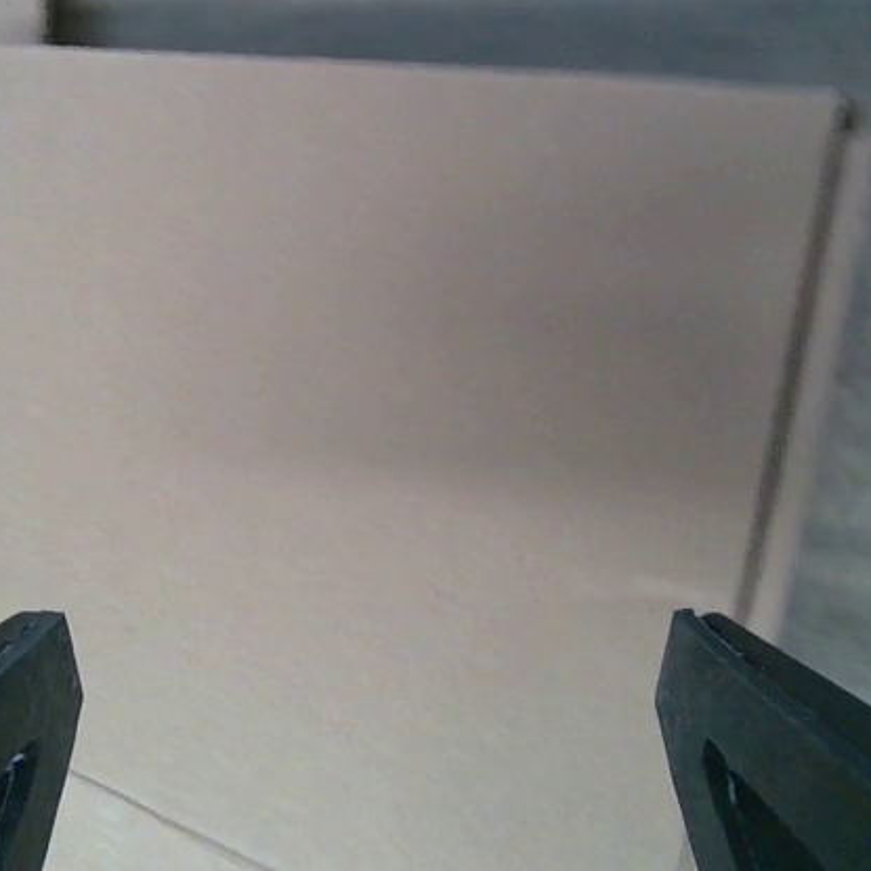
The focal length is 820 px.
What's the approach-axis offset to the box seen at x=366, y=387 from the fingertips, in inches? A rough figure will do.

~4 inches

